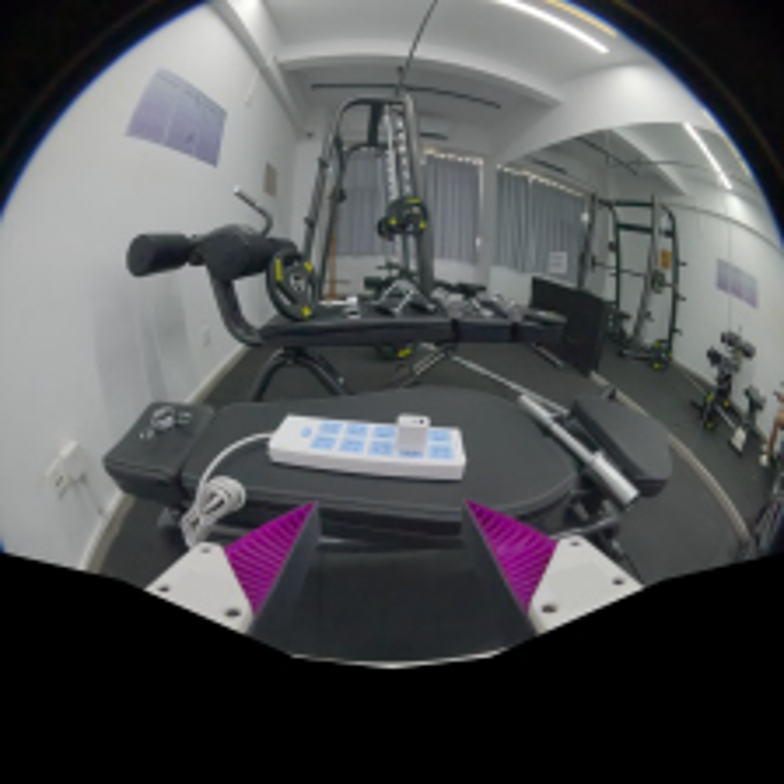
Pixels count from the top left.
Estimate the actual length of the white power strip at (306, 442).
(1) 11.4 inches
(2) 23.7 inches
1
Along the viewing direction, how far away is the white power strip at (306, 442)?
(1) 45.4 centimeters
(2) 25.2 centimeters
1
